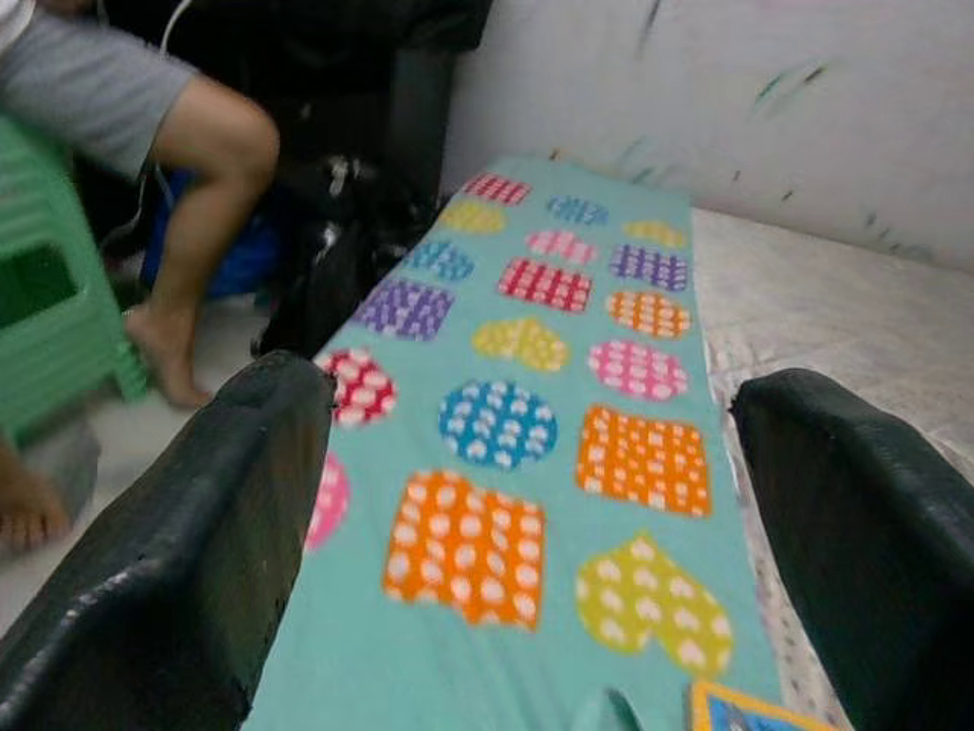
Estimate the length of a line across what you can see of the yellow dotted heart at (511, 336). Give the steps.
True size ≈ 11.3 cm
Endpoints: (480, 328), (568, 353)
Apparent size = √((568 - 480)² + (353 - 328)²) = 91 px
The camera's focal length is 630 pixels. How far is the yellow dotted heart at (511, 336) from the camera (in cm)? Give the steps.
Depth = focal length · true size / apparent size = 630 · 11.3 / 91 = 78.2 cm
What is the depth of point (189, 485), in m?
0.062
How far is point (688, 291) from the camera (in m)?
0.988
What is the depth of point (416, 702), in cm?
39.3
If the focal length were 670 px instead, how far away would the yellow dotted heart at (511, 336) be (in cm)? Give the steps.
Depth = focal length · true size / apparent size = 670 · 11.3 / 91 = 83.2 cm
